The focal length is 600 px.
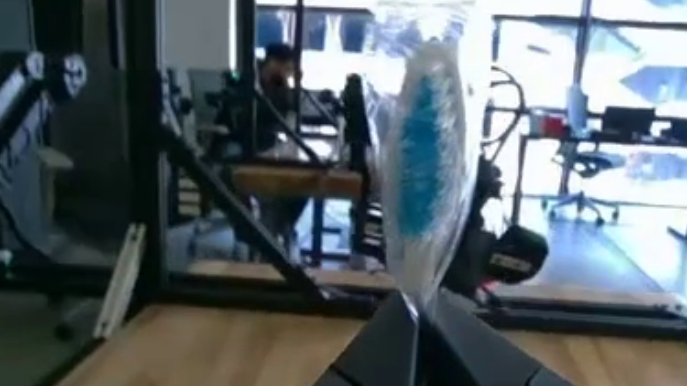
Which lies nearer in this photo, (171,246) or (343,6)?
(171,246)

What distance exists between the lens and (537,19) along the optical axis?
4360mm

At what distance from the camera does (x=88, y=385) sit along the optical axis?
0.583 m

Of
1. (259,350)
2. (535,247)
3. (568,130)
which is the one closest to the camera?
(535,247)

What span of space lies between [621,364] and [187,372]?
0.484 metres

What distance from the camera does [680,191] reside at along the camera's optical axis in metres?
4.124

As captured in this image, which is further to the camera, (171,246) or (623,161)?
(623,161)

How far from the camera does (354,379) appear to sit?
69 millimetres

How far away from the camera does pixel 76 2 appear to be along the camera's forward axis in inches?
137.16

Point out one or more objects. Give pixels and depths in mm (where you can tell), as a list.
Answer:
- wrapped blue toothbrush (418, 136)
- wrapper (413, 286): 100 mm

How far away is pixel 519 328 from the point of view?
744 millimetres

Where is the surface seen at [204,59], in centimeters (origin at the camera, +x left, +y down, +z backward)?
(79.8, -76.9, -351.2)

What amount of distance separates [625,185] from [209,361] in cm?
418.5

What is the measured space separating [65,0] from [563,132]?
10.368ft

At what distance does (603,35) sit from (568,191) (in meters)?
1.161

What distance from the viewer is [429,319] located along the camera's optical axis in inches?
3.61

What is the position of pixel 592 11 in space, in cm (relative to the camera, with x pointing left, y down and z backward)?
(-180.9, -131.2, -427.1)

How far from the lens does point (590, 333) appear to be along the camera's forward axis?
28.97 inches
